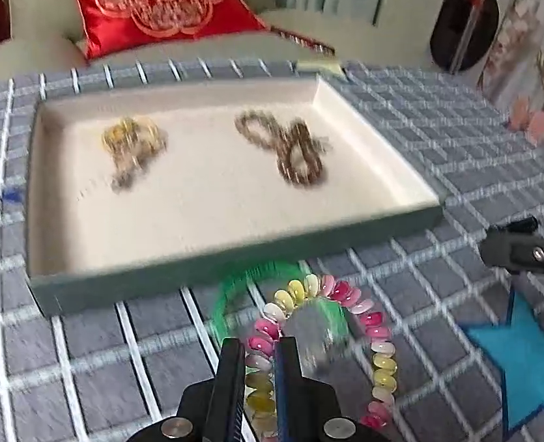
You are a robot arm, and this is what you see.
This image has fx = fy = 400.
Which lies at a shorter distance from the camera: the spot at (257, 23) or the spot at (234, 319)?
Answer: The spot at (234, 319).
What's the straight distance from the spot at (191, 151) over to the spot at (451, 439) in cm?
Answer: Roughly 28.1 cm.
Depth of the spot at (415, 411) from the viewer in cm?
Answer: Roughly 19.7 cm.
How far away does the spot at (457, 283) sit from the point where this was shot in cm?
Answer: Roughly 27.5 cm.
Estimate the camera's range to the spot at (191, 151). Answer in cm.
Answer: Roughly 32.3 cm.
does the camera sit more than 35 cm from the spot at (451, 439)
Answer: No.
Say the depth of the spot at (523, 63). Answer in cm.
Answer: Roughly 182.3 cm.
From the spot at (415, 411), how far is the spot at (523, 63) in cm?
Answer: Roughly 233.6 cm.
